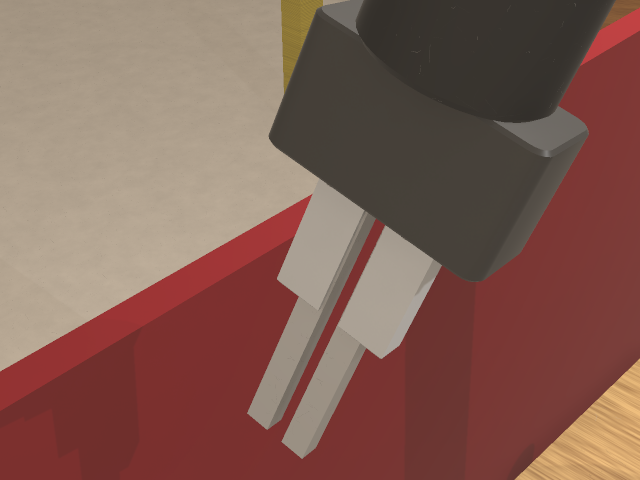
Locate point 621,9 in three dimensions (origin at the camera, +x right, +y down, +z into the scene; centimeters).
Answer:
(100.2, -76.6, 343.3)

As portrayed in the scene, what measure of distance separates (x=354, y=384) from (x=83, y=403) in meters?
0.203

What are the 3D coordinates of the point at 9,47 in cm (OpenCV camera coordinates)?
(-105.1, -65.2, 349.5)

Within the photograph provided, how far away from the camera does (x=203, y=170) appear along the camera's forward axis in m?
2.821

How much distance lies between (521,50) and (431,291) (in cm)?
33.0

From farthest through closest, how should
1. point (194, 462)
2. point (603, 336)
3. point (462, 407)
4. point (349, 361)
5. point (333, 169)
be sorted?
point (603, 336), point (462, 407), point (194, 462), point (349, 361), point (333, 169)

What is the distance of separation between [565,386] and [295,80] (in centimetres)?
57.4

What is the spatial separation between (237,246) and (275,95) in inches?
107.49

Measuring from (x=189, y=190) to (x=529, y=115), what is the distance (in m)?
2.449

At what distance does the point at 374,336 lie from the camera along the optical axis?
1.285 feet

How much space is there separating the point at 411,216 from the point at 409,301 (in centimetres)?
4.2

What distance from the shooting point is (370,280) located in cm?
38.5

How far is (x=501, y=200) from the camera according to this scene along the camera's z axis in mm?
328

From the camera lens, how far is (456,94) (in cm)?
31.4

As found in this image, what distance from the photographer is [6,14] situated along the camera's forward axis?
373.0 cm

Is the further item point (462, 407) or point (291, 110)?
point (462, 407)

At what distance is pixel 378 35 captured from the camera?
1.059ft

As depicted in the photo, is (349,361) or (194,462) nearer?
(349,361)

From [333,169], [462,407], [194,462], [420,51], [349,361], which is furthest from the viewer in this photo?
[462,407]

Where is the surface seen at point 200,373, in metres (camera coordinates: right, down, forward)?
(-0.056, 0.063, 0.488)

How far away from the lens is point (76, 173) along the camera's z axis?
281.4 centimetres

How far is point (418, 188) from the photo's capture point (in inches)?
13.54
